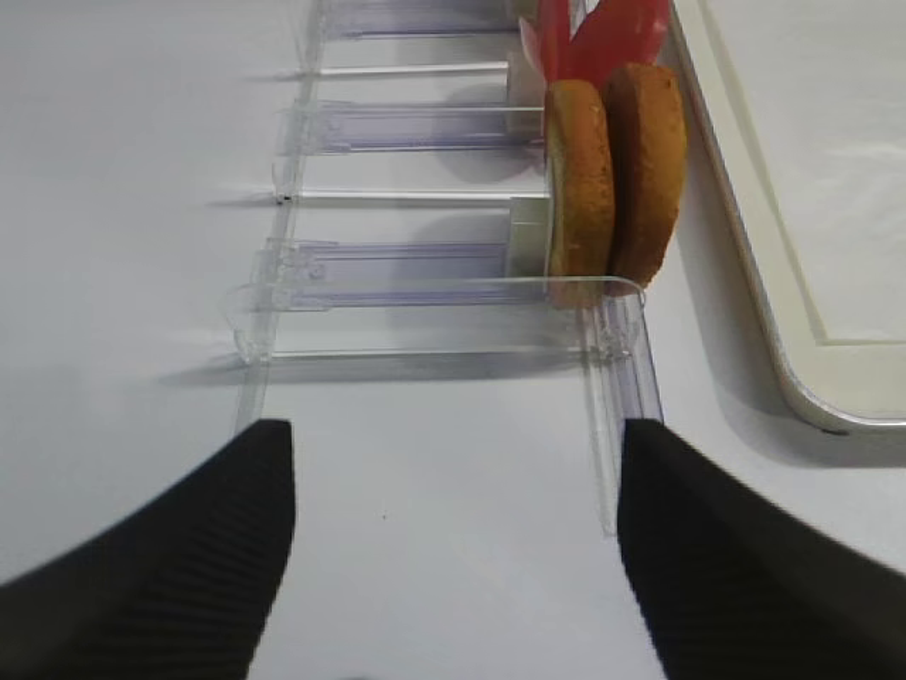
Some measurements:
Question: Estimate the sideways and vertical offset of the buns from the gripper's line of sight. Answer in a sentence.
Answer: The horizontal and vertical correction to target the buns is 5.8 centimetres right and 2.0 centimetres up.

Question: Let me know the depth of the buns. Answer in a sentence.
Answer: The distance between the lens and the buns is 26.2 centimetres.

